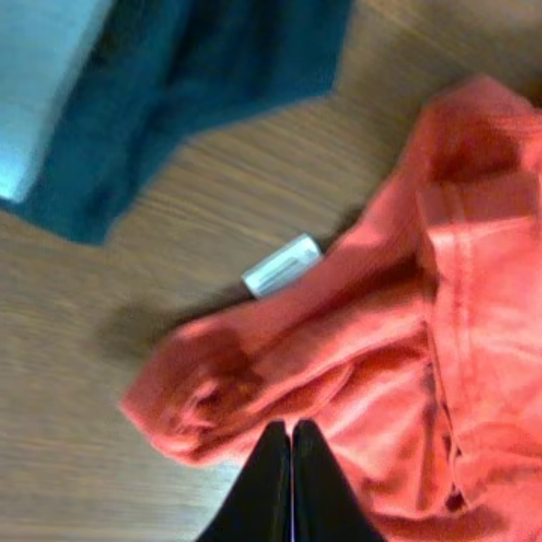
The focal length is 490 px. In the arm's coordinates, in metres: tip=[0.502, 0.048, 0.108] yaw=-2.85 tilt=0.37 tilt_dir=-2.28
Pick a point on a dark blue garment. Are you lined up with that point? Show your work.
Dark blue garment: at (199, 62)
Spot straight below the gripper: (208, 286)
Offset right in the image ≈ -0.004 m
Offset up in the image ≈ 0.081 m
Image right, in the arm's axes = (cos(yaw), sin(yaw)) = (cos(-2.85), sin(-2.85)) = (-0.958, -0.287)
Image up, in the arm's axes = (-sin(yaw), cos(yaw)) = (0.287, -0.958)
Move = offset right · image right + offset up · image up = -0.004 · (-0.958, -0.287) + 0.081 · (0.287, -0.958) = (0.027, -0.076) m
Target = tip + move = (0.502, 0.048) + (0.027, -0.076) = (0.529, -0.028) m
Length of the move = √(0.027² + (-0.076)²) = 0.081 m
Lined up (within 0.02 m)? 0.081 ≥ 0.02, so no
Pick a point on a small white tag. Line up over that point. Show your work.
Small white tag: at (276, 271)
Spot straight below the gripper: (208, 286)
Offset right in the image ≈ 0.028 m
Offset up in the image ≈ 0.004 m
Image right, in the arm's axes = (cos(yaw), sin(yaw)) = (cos(-2.85), sin(-2.85)) = (-0.958, -0.287)
Image up, in the arm's axes = (-sin(yaw), cos(yaw)) = (0.287, -0.958)
Move = offset right · image right + offset up · image up = 0.028 · (-0.958, -0.287) + 0.004 · (0.287, -0.958) = (-0.026, -0.012) m
Target = tip + move = (0.502, 0.048) + (-0.026, -0.012) = (0.476, 0.036) m
Length of the move = √((-0.026)² + (-0.012)²) = 0.029 m
Already lined up (within 0.02 m)? 0.029 ≥ 0.02, so no
